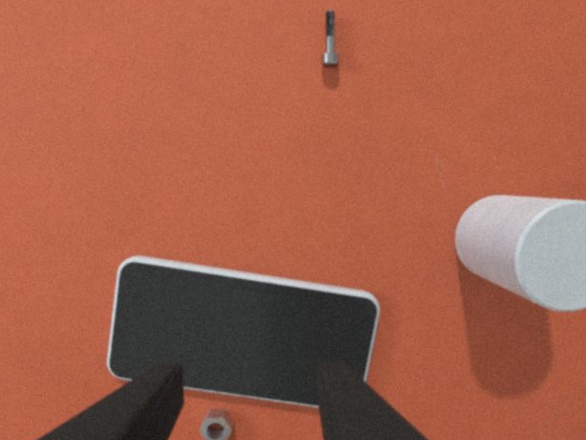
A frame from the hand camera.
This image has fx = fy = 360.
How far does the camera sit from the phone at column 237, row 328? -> 19.9 centimetres
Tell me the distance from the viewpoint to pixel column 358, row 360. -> 20.3 centimetres
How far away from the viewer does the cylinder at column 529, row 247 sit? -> 15.0 centimetres
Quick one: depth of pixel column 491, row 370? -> 21.5 centimetres
